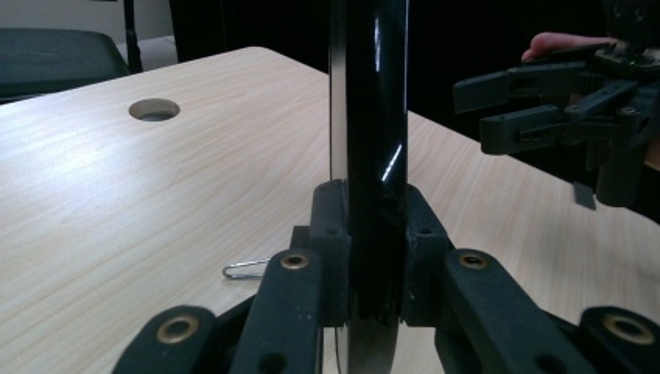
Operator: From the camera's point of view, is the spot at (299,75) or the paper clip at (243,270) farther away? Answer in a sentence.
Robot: I think the spot at (299,75).
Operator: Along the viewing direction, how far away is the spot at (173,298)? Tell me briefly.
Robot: Roughly 8in from the viewpoint.
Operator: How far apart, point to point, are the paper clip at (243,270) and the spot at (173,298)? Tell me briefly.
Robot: Estimated: 2in.
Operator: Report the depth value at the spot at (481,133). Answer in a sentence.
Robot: The depth is 8in.
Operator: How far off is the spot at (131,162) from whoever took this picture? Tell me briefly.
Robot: Close to 12in.
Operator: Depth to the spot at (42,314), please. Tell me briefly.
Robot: Looks like 7in.
